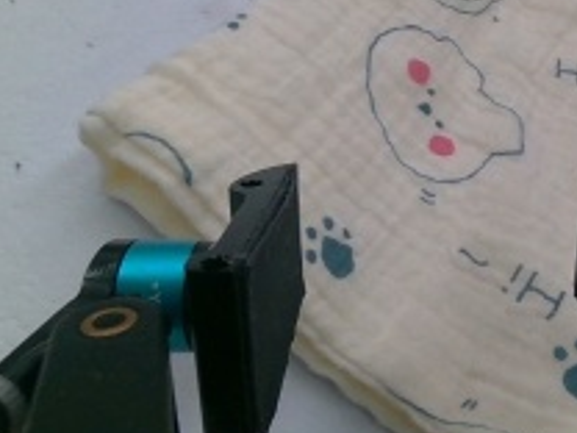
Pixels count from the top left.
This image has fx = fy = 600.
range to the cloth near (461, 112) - 18cm
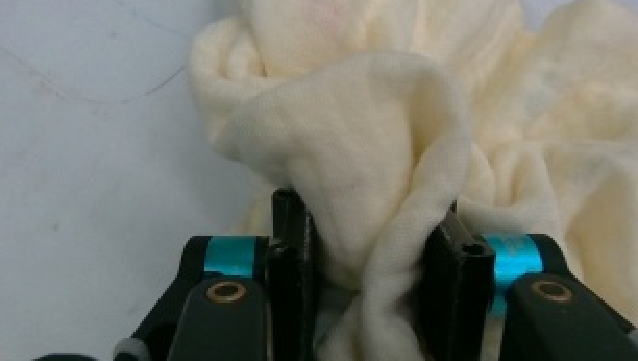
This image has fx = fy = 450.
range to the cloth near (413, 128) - 10cm
